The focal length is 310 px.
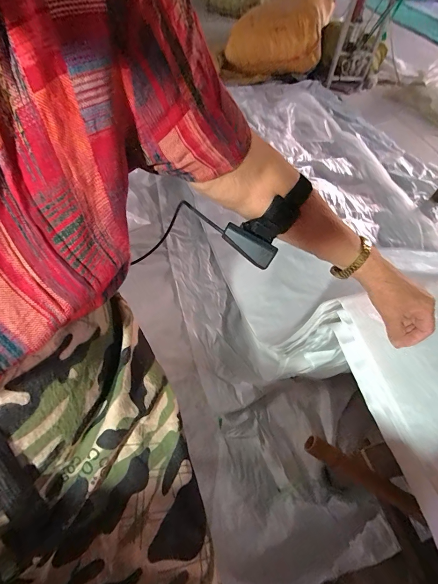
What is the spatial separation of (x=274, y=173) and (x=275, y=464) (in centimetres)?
65.9

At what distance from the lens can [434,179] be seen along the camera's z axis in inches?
56.89

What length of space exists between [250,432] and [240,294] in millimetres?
431

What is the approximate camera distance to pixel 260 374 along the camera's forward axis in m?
0.828

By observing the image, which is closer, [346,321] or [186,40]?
[186,40]

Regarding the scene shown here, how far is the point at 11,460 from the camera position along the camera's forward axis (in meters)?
0.210

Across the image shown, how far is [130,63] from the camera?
19.1 cm

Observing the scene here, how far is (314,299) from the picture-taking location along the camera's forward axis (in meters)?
1.005

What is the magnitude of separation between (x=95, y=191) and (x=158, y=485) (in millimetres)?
268

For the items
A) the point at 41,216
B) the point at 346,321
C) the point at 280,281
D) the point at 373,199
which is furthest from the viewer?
the point at 373,199

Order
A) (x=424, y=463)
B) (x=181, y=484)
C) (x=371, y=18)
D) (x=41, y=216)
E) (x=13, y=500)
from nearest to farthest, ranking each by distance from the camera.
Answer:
(x=41, y=216), (x=13, y=500), (x=181, y=484), (x=424, y=463), (x=371, y=18)

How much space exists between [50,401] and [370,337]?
419 mm

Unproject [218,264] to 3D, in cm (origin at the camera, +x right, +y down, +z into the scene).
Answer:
(-0.2, -9.8, 108.3)

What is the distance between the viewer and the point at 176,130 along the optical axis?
0.784 feet

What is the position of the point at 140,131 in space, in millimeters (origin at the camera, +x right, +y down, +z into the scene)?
(-59, -120, 230)

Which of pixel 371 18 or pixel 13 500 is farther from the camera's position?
pixel 371 18

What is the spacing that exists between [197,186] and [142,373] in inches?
8.10

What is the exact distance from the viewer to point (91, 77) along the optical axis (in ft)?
0.580

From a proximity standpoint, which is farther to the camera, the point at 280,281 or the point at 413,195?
the point at 413,195

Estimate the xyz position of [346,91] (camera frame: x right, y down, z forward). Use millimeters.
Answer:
(893, -1396, 2145)

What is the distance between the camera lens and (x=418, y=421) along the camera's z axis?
1.277 ft

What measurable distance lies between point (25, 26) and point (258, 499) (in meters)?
0.807

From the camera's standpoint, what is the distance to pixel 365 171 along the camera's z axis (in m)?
1.506
